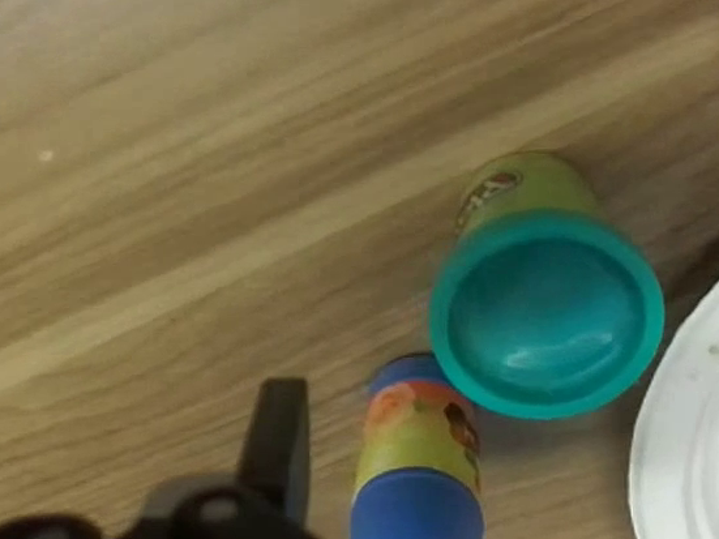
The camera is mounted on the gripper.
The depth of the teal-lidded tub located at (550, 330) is twenty-one centimetres.
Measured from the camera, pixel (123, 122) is twenty-five centimetres away.
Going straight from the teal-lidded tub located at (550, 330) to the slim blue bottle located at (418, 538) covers six centimetres.
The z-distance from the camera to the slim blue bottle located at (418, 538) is twenty-two centimetres.
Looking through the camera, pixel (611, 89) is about twenty-four centimetres away.
